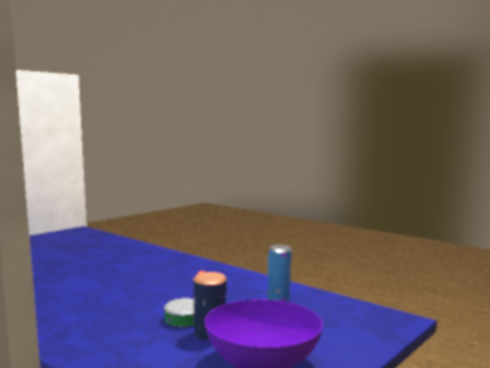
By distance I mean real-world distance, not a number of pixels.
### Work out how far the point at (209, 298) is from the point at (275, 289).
approx. 24.8 centimeters

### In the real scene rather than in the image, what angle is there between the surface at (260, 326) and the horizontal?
approx. 51°

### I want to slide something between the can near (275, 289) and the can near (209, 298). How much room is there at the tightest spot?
approx. 18.3 centimeters

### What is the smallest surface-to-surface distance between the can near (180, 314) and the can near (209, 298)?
approx. 1.6 centimeters

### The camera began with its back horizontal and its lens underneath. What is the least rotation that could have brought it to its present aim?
approx. 83°

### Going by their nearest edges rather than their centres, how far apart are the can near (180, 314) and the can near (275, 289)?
approx. 17.6 centimeters

